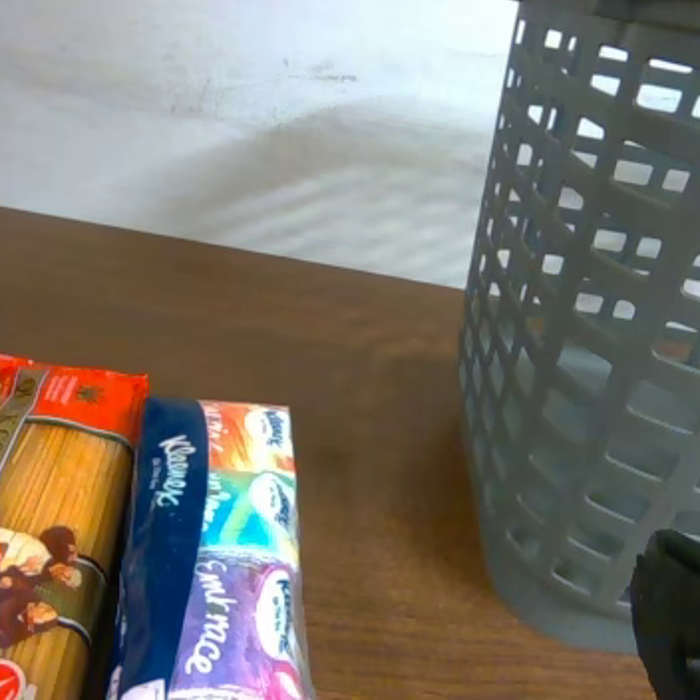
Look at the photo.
How far are the pincers' tips from the tissue pack?
[A] 28.2 cm
[B] 14.7 cm
[B]
